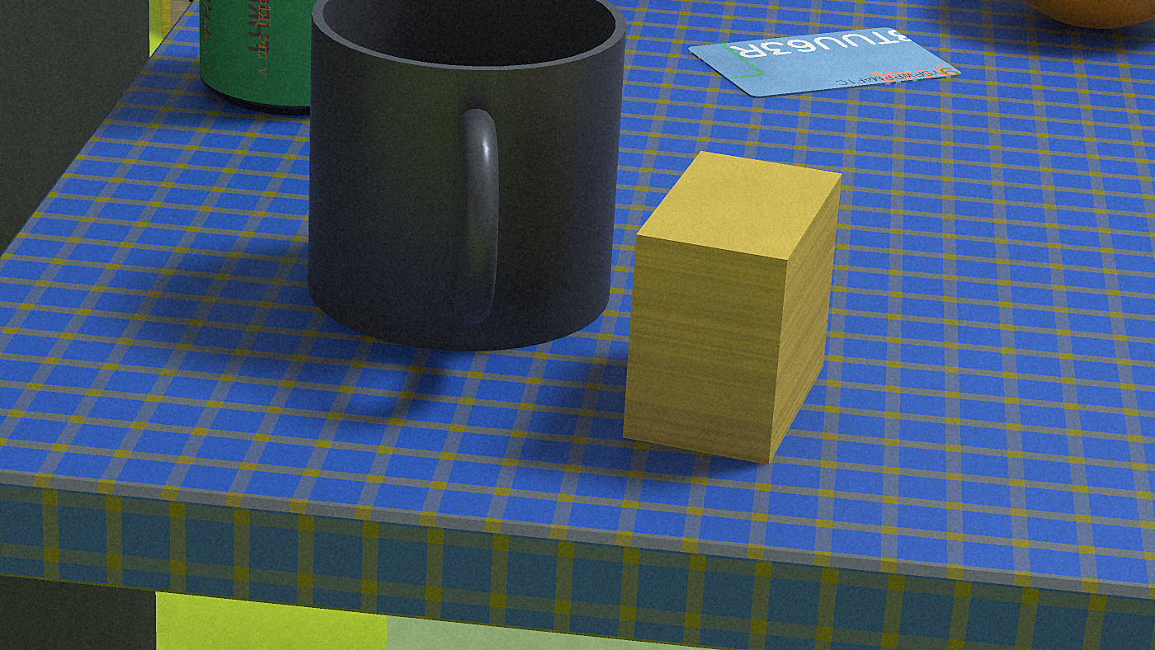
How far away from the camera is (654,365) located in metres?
0.740

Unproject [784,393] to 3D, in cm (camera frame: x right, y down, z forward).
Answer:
(5.4, 1.8, 74.5)

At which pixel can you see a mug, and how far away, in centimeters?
(464, 167), 74.3 centimeters

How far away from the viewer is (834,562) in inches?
27.51

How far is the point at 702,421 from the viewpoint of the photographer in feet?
2.436

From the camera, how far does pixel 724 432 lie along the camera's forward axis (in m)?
0.742

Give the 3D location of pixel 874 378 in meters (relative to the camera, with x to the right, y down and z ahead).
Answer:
(0.083, 0.015, 0.793)

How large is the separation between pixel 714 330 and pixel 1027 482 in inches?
3.61

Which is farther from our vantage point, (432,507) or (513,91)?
(513,91)

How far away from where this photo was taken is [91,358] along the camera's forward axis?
2.552 ft

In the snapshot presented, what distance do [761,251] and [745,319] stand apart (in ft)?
0.061

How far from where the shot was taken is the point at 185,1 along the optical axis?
10.207 feet

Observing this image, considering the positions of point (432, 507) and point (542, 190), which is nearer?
point (432, 507)

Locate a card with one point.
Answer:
[822,62]

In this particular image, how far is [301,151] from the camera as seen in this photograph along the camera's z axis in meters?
0.926

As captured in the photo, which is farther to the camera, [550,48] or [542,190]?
[550,48]

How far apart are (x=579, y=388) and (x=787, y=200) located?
0.078 m

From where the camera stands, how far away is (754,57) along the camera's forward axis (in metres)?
1.031

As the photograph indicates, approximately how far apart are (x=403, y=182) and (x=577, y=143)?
0.049 meters
